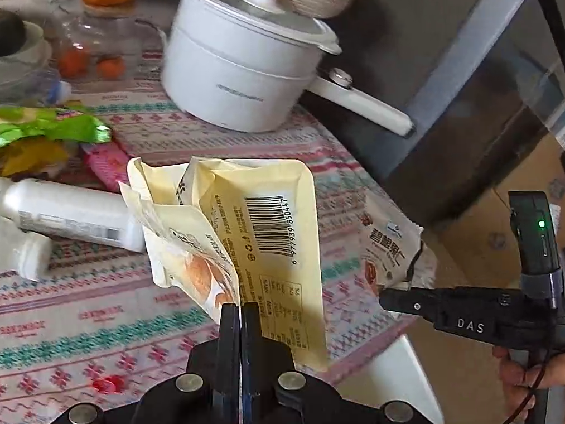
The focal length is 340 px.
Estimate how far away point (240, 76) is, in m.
0.420
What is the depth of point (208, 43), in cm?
39.7
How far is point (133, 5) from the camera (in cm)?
40.6
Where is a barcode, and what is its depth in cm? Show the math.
Position in the image: (271, 216)
Opposite edges: (265, 197), (280, 255)
Size in the image = √((280 - 265)² + (255 - 197)²) = 60 px
Actual size ≈ 2.5 cm
Distance = focal length × actual size / size in the image = 340 × 2.5 / 60 = 14.2 cm
